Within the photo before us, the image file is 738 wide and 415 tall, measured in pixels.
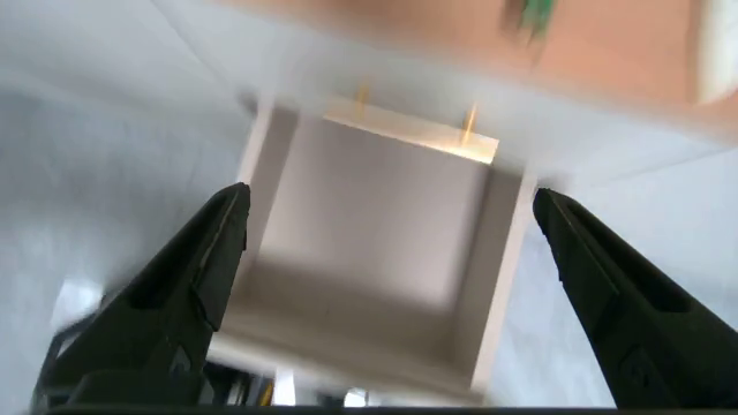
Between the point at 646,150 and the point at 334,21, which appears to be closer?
the point at 334,21

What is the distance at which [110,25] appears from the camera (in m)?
0.346

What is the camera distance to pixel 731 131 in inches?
8.71

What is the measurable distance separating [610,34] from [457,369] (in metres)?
0.428

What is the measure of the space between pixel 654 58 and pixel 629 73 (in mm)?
18

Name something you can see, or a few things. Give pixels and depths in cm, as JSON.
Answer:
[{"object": "bare drawer", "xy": [381, 265], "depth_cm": 59.0}]

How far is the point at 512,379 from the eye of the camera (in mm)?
1007

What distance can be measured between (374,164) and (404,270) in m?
0.173

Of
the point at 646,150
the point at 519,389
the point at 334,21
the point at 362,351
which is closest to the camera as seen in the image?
the point at 334,21

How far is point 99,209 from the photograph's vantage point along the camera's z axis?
1018 millimetres

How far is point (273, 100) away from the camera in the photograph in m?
0.439

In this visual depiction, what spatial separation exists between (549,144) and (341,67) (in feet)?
0.664

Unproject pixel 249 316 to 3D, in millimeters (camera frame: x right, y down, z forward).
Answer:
(-156, 148, 502)

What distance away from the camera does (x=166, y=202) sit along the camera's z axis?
1015 mm

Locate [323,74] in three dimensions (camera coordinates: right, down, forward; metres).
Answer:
(-0.037, -0.113, 0.324)

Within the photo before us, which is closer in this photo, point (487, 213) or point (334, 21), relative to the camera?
point (334, 21)

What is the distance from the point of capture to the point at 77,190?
1.020 metres

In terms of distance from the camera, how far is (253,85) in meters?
0.406
